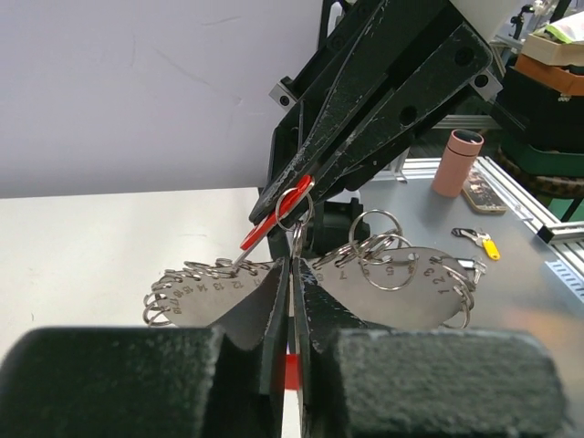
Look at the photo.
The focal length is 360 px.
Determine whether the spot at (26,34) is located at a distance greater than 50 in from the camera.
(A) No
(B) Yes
(A)
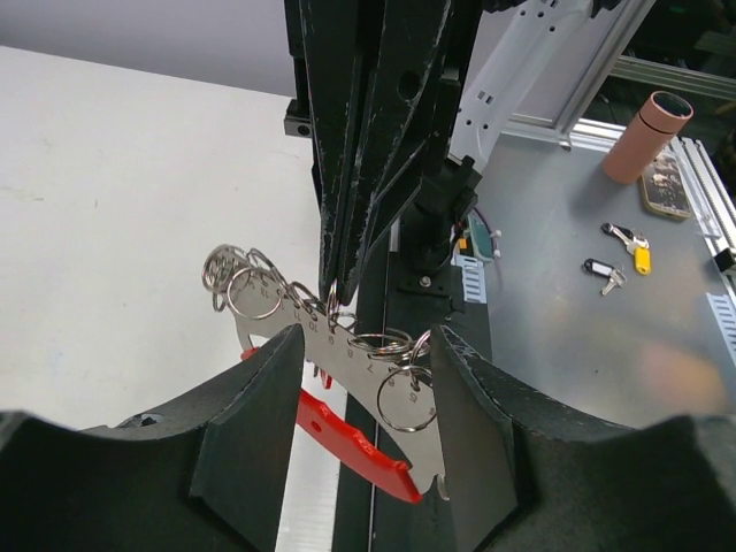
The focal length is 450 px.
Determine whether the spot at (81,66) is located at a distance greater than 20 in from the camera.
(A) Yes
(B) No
(A)
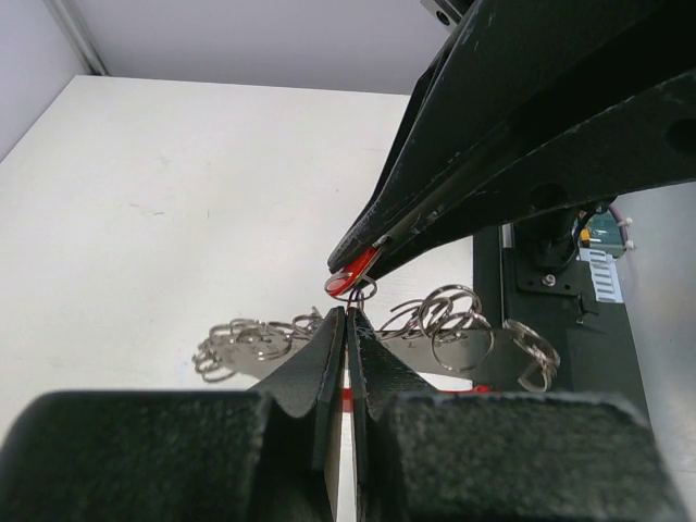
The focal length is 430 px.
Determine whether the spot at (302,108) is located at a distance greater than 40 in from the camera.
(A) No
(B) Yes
(A)
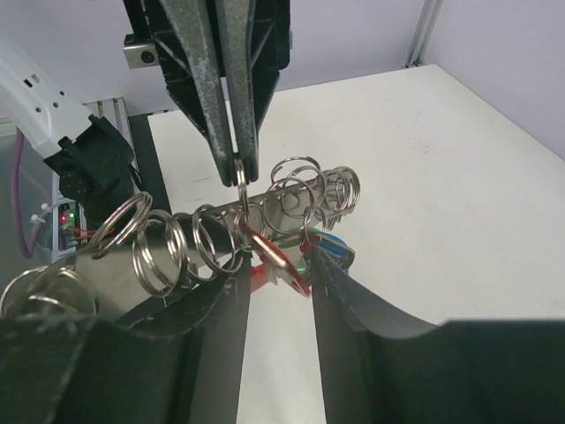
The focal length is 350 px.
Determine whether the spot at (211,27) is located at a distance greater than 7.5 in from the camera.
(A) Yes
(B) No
(B)
